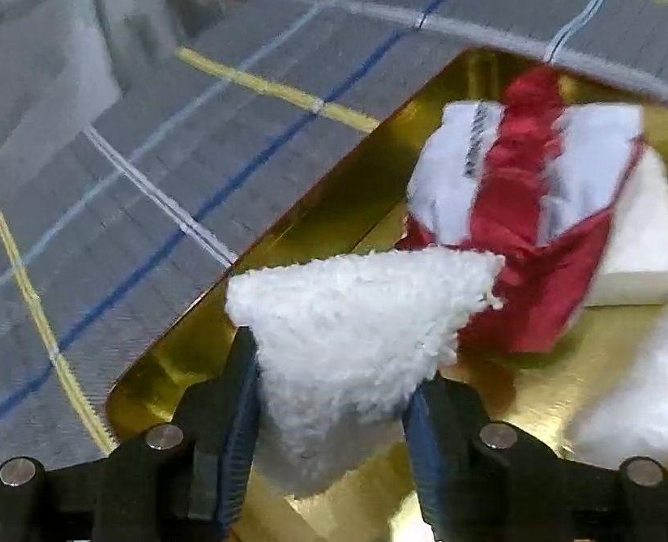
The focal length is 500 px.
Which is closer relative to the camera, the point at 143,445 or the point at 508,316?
the point at 143,445

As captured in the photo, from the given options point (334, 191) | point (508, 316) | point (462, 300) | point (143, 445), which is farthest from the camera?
point (334, 191)

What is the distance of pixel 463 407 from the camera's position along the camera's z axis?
0.300 ft

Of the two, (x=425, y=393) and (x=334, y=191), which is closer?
(x=425, y=393)

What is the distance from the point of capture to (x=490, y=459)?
0.252 feet

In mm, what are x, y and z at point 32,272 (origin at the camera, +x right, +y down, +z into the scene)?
(-207, 6, 300)

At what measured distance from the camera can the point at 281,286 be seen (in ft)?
0.400

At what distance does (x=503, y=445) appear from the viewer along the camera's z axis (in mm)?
79

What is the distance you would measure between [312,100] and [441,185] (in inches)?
6.44

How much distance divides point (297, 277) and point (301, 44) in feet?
0.958

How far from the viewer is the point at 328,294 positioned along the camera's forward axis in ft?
0.379

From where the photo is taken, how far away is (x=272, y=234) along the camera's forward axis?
0.628 feet

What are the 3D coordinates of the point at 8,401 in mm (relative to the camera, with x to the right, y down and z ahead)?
(-189, 82, 241)

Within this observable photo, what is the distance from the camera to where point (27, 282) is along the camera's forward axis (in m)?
0.296

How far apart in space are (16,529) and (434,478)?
66 mm

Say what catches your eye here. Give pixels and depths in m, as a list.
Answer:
- white-and-red folded cloth (521,183): 0.150 m
- fluffy white cloth (359,321): 0.109 m

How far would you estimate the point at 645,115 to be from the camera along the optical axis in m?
0.178

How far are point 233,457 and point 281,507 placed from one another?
0.368 ft
